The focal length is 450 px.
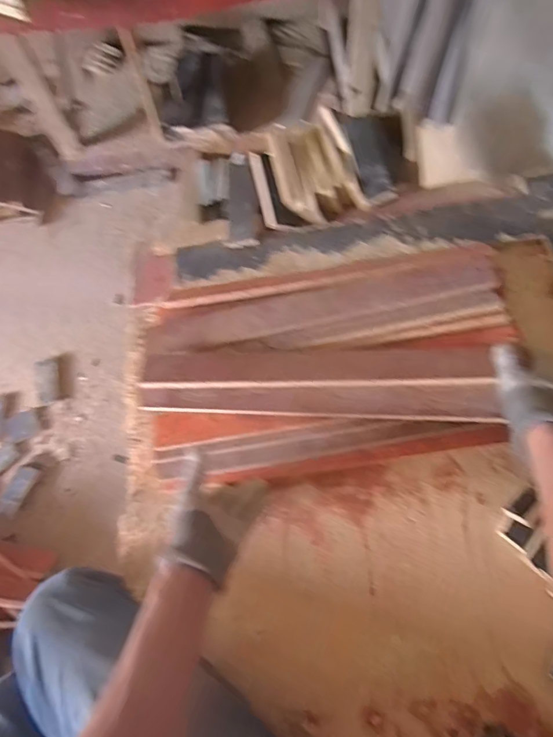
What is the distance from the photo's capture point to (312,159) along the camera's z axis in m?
0.775

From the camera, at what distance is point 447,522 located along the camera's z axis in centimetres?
57.5

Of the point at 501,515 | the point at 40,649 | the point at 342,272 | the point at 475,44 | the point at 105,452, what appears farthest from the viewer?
the point at 105,452

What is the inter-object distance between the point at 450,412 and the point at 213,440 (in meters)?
0.308

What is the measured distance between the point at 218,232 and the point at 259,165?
14.1cm

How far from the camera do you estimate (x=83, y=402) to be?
139.5 cm

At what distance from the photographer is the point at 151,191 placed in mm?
1747

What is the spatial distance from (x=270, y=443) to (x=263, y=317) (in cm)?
18.4

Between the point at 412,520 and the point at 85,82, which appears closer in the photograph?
the point at 412,520

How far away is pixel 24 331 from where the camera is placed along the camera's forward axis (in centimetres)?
153.2

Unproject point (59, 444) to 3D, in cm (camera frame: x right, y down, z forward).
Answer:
(-65.2, 23.0, 134.3)

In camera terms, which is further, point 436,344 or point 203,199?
point 203,199

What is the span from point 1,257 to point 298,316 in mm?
1484

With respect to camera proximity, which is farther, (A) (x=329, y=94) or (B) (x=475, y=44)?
(A) (x=329, y=94)

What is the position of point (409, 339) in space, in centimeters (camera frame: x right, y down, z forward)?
(18.2, -3.9, 61.2)

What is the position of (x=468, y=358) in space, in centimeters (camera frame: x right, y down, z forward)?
(25.1, -1.3, 58.5)

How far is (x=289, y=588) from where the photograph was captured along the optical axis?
565 millimetres

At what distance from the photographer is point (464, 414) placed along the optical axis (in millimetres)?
564

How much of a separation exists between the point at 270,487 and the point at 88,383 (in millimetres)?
1010

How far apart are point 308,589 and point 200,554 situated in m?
0.182

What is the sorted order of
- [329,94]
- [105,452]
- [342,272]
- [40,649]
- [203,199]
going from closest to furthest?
[40,649], [342,272], [203,199], [105,452], [329,94]

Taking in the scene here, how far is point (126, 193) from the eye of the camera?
174.3 centimetres

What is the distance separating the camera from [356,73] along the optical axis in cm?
146.4
